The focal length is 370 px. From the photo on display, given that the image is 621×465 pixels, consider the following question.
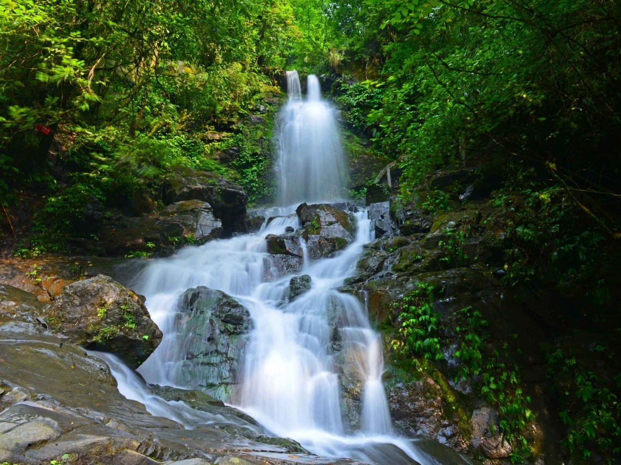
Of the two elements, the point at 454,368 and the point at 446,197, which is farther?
the point at 446,197

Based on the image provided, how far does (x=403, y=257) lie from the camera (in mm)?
7825

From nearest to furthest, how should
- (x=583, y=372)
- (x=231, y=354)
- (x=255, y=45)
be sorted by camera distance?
(x=583, y=372) → (x=231, y=354) → (x=255, y=45)

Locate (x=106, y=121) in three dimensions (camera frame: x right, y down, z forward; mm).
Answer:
(-5692, -3088, 10329)

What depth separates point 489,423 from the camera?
5.08 m

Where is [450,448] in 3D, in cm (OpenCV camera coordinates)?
(185, 286, 492)

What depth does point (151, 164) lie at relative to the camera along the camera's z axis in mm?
9731

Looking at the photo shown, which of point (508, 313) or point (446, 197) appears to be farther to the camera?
point (446, 197)

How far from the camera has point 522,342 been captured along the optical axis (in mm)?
5774

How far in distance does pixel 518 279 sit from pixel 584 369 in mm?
1511

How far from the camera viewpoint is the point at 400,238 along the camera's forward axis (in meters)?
9.24

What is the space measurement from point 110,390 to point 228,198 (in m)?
9.40

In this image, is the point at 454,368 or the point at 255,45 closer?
the point at 454,368

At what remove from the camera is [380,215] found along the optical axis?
12342mm

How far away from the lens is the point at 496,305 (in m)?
6.04

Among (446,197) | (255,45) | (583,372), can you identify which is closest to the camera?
(583,372)

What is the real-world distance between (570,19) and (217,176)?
11713 mm

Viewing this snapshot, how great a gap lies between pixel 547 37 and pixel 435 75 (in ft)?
4.11

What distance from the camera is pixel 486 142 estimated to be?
255 inches

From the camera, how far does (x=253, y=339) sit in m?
7.03

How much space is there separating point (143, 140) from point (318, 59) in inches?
612

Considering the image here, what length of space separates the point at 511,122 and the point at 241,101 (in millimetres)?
15149

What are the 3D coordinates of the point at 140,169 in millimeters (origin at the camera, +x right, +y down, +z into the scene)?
(-4358, -1632, 9536)
